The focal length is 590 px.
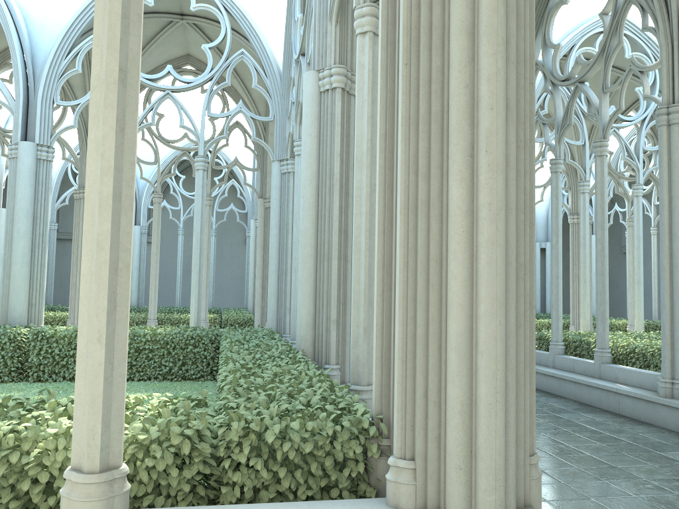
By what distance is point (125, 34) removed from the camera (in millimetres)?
2567

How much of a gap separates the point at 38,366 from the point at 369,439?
7.88 meters

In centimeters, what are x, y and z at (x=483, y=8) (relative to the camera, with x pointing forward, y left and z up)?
(266, -65, 111)

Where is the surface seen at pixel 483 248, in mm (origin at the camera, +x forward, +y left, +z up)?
(2576, -629, 25)

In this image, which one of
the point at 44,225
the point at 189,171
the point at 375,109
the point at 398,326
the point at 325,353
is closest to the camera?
the point at 398,326

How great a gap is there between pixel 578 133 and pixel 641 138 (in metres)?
4.51

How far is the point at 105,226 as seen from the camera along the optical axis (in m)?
2.48

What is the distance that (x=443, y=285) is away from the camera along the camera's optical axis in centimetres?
268

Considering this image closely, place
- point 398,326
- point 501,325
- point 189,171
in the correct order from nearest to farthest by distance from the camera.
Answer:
point 501,325 → point 398,326 → point 189,171

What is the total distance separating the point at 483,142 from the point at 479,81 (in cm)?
29

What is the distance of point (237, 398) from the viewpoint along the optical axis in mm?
3868

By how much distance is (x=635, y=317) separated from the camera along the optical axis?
1253 cm

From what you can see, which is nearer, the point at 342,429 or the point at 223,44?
the point at 342,429

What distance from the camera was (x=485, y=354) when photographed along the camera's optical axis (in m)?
2.54

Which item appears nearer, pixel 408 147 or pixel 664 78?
pixel 408 147

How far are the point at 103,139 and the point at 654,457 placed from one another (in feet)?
19.3

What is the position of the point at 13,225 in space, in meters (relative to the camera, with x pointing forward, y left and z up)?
(10.06, 5.57, 0.50)

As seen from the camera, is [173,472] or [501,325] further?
[173,472]

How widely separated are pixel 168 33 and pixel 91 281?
12.7 m

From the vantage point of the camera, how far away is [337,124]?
21.1 ft

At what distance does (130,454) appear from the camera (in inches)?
112

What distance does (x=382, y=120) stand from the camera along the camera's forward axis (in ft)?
10.6

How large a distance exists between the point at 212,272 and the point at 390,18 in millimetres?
21156
